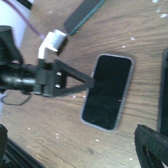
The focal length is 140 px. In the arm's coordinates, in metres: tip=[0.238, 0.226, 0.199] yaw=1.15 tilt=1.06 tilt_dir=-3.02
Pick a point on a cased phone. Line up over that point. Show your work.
Cased phone: pixel (107, 91)
Spot straight below the gripper: (148, 138)
Gap right in the image ≈ -0.056 m
Gap up in the image ≈ 0.093 m
Image right, in the arm's axes = (cos(yaw), sin(yaw)) = (cos(1.15), sin(1.15)) = (0.408, 0.913)
Image up, in the arm's axes = (-sin(yaw), cos(yaw)) = (-0.913, 0.408)
Move = gap right · image right + gap up · image up = -0.056 · (0.408, 0.913) + 0.093 · (-0.913, 0.408) = (-0.108, -0.013) m
Target = tip + move = (0.238, 0.226) + (-0.108, -0.013) = (0.130, 0.213) m
Distance to move = √((-0.108)² + (-0.013)²) = 0.109 m
Lined up before the move (within 0.02 m)? 0.109 ≥ 0.02, so no
